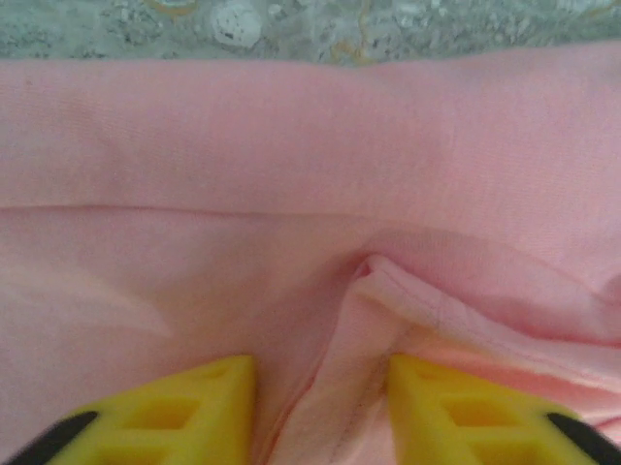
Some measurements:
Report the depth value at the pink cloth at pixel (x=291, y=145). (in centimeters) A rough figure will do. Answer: 8cm
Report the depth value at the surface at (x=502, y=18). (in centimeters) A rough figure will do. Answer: 9cm
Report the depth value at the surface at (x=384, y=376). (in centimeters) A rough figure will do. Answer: 9cm
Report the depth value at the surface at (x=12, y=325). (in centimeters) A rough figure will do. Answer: 9cm
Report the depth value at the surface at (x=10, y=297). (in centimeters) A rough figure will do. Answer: 9cm
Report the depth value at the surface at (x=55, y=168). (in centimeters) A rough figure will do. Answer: 8cm
